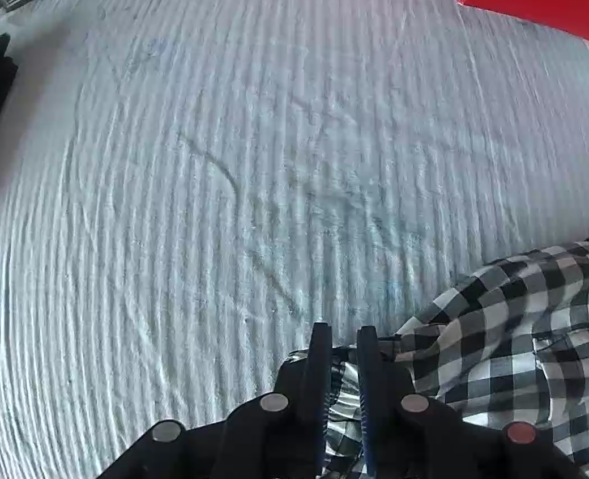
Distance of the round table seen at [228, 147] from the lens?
18.9 cm
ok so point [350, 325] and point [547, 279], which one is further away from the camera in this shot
point [350, 325]
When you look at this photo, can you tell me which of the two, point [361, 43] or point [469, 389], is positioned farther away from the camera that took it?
point [361, 43]
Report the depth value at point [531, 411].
10.8 cm
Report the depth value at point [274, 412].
6.8 cm
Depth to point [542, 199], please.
16.6 cm
